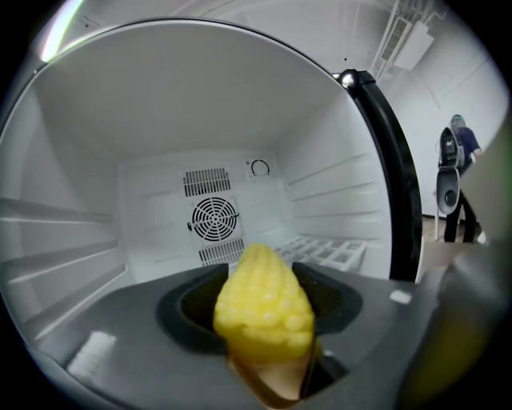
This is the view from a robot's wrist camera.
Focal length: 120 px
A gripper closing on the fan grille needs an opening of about 0.085 m.
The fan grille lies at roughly 0.221 m from the camera.
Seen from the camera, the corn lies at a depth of 0.067 m.
